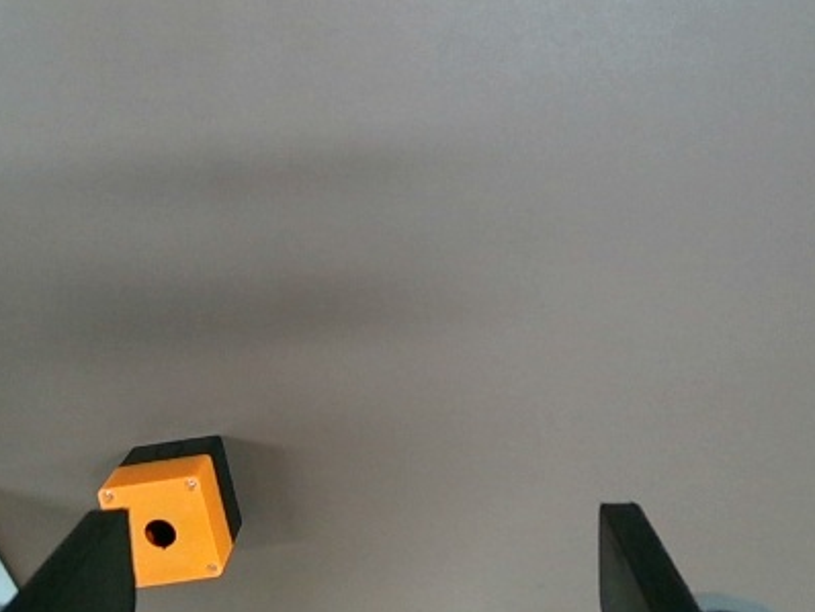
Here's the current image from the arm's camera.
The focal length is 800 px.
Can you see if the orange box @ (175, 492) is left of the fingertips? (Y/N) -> Y
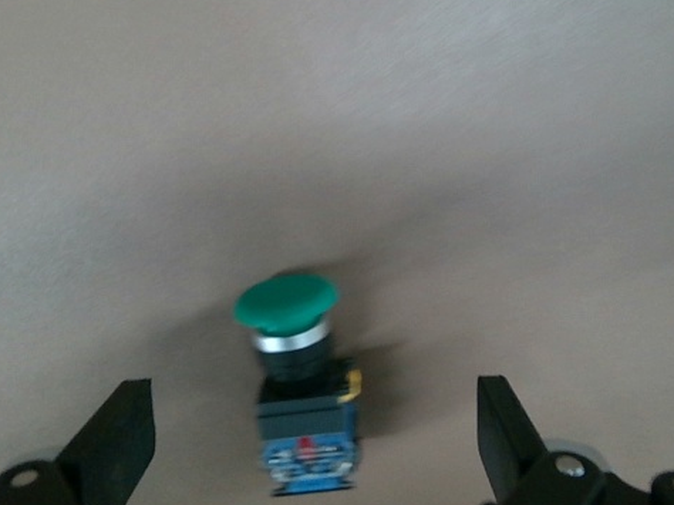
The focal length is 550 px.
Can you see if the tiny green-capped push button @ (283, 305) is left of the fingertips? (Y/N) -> Y
